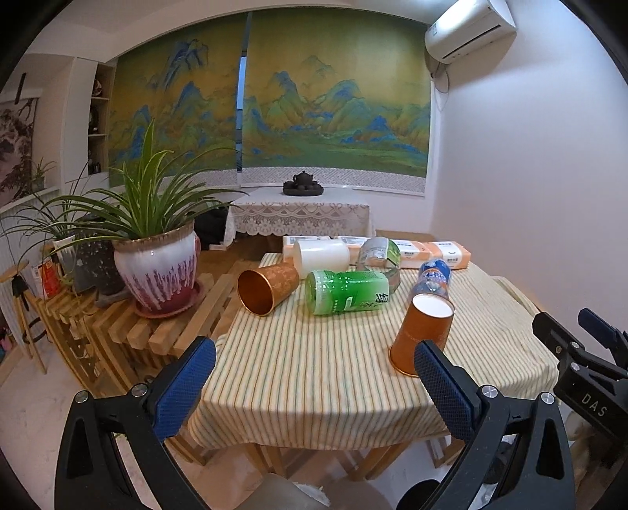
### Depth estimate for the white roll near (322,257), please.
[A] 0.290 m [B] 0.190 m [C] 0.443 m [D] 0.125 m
[C] 0.443 m

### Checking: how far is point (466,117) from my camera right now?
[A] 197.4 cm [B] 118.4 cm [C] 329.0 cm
[B] 118.4 cm

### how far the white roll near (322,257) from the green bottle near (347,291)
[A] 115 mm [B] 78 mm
[A] 115 mm

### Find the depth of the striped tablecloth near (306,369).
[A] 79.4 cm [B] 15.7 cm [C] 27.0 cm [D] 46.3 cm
[C] 27.0 cm

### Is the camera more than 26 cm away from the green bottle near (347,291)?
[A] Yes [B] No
[A] Yes

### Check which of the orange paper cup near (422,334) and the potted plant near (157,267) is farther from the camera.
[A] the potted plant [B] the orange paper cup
[A] the potted plant

